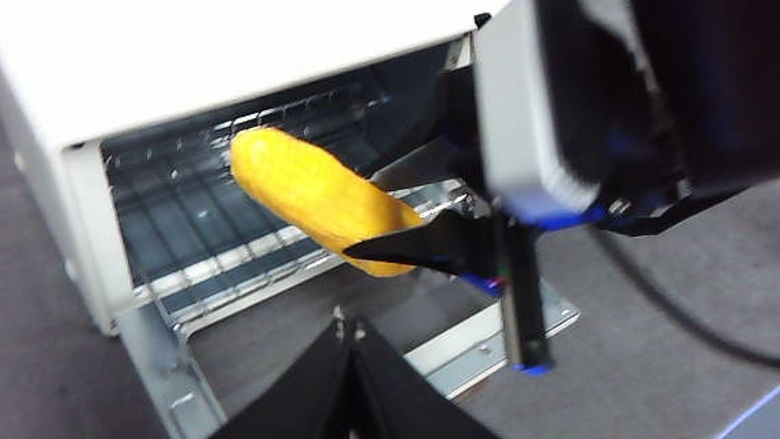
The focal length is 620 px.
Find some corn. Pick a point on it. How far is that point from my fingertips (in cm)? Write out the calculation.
Where the fingertips would meet: pixel (350, 334), depth ≈ 13.3 cm
Corn: pixel (289, 174), depth ≈ 29.3 cm
Forward = object depth - fingertip depth = 29.3 - 13.3 = 16.0 cm
Right of the fingertips ≈ -2.9 cm
Down from the fingertips ≈ -4.3 cm
Distance = sqrt(forward^2 + right^2 + down^2) = sqrt(16.0^2 + (-2.9)^2 + (-4.3)^2) = 16.8 cm
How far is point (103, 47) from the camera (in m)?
0.350
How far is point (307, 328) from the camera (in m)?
0.478
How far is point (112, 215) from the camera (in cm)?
35.7
